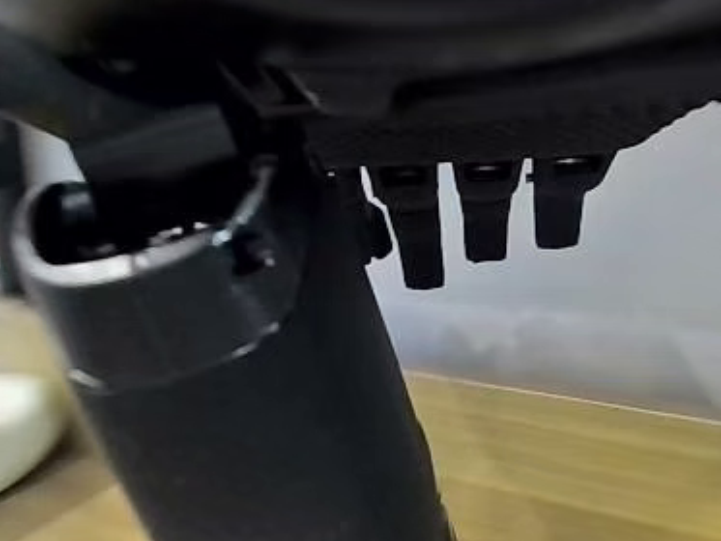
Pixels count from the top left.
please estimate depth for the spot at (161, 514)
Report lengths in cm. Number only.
6.7
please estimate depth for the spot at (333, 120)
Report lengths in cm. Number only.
6.5
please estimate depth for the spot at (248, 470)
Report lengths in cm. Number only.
6.4
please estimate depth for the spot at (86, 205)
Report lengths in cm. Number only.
6.5
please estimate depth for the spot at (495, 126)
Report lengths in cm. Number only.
7.0
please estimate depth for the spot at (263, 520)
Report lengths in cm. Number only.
6.7
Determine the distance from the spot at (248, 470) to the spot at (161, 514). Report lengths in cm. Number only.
1.2
